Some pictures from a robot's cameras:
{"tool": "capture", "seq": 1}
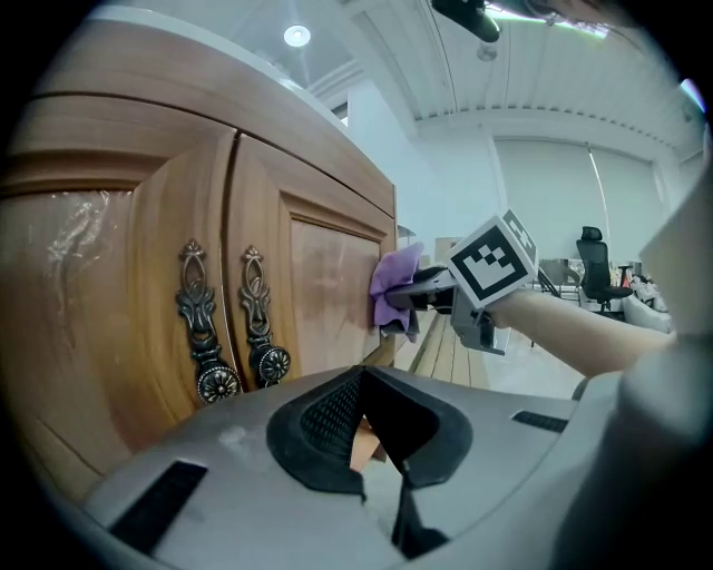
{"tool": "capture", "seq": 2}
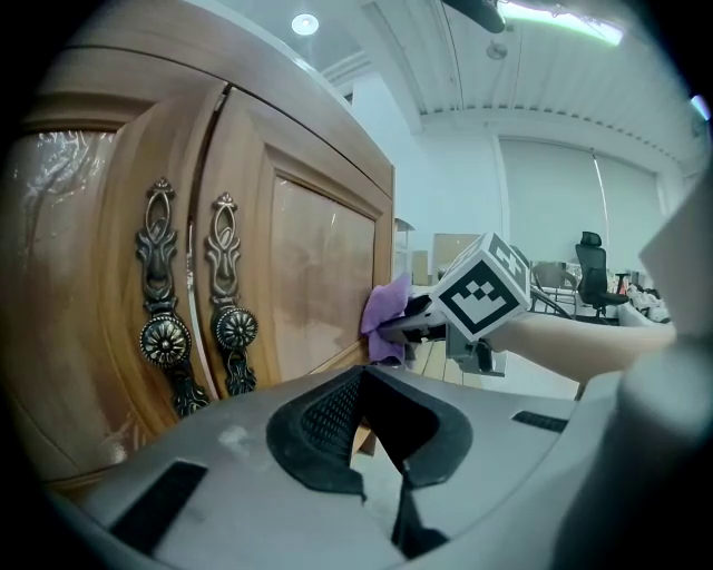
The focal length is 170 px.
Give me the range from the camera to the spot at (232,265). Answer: About 81 millimeters
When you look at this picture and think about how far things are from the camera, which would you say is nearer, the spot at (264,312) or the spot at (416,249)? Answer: The spot at (264,312)
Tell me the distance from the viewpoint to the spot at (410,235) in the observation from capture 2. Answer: About 2211 millimeters
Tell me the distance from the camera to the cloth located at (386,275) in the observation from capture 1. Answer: About 234 millimeters
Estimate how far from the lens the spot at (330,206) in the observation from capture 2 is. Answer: About 161 millimeters
